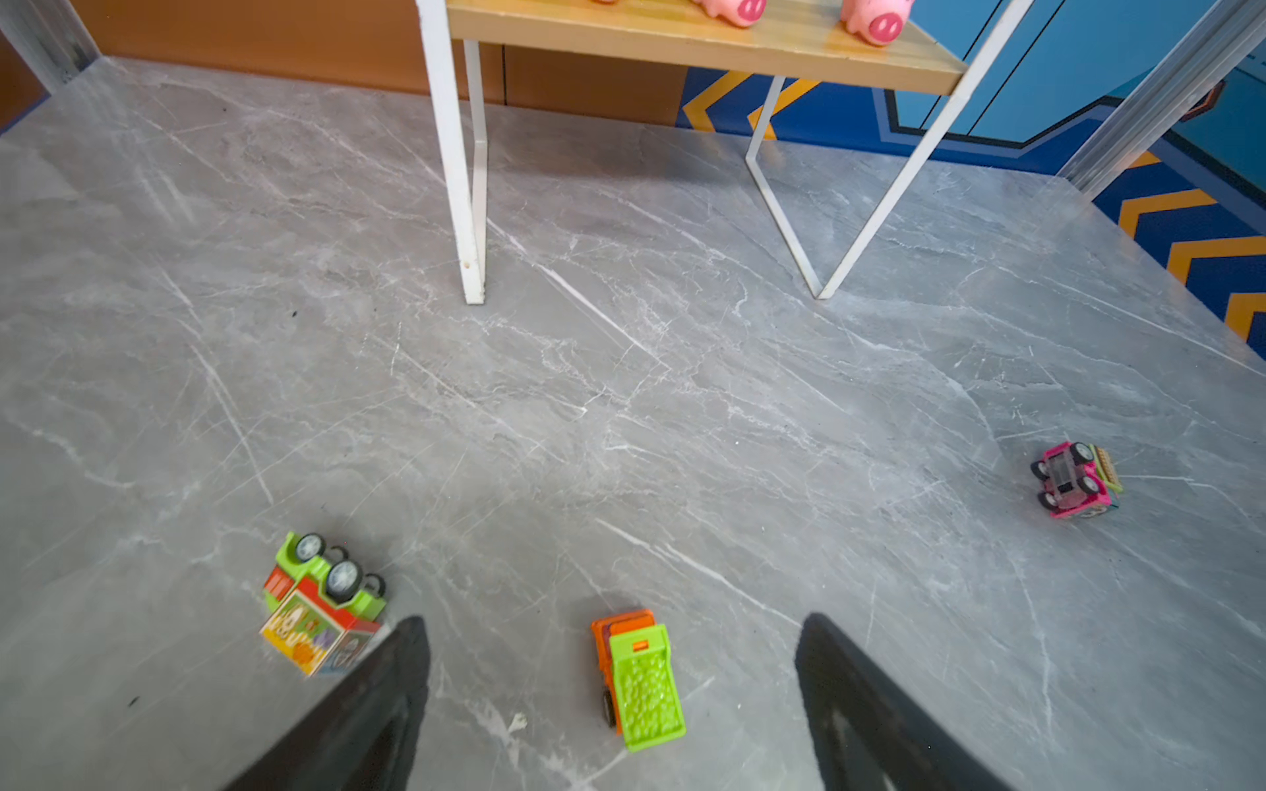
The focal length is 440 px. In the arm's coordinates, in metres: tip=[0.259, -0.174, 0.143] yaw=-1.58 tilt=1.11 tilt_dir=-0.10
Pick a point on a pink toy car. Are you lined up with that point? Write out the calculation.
Pink toy car: pixel (1070, 473)
Where the gripper would land if lowered straight down: (560, 694)
Gap right in the picture ≈ 0.320 m
Gap up in the picture ≈ 0.109 m
Picture right, in the arm's axes = (cos(yaw), sin(yaw)) = (cos(-1.58), sin(-1.58)) = (-0.009, -1.000)
Picture up, in the arm's axes = (-sin(yaw), cos(yaw)) = (1.000, -0.009)
Move = gap right · picture right + gap up · picture up = 0.320 · (-0.009, -1.000) + 0.109 · (1.000, -0.009) = (0.106, -0.321) m
Goal = tip + move = (0.259, -0.174) + (0.106, -0.321) = (0.365, -0.495) m
Distance to move = √(0.106² + (-0.321)²) = 0.338 m
Lined up (within 0.02 m)? 0.338 ≥ 0.02, so no
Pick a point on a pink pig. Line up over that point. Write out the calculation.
Pink pig: pixel (877, 31)
Where the gripper would land if lowered straight down: (560, 694)
Gap right in the picture ≈ 0.140 m
Gap up in the picture ≈ 0.270 m
Picture right, in the arm's axes = (cos(yaw), sin(yaw)) = (cos(-1.58), sin(-1.58)) = (-0.009, -1.000)
Picture up, in the arm's axes = (-sin(yaw), cos(yaw)) = (1.000, -0.009)
Move = gap right · picture right + gap up · picture up = 0.140 · (-0.009, -1.000) + 0.270 · (1.000, -0.009) = (0.269, -0.142) m
Goal = tip + move = (0.259, -0.174) + (0.269, -0.142) = (0.528, -0.316) m
Distance to move = √(0.269² + (-0.142)²) = 0.304 m
Lined up already (within 0.02 m)? 0.304 ≥ 0.02, so no
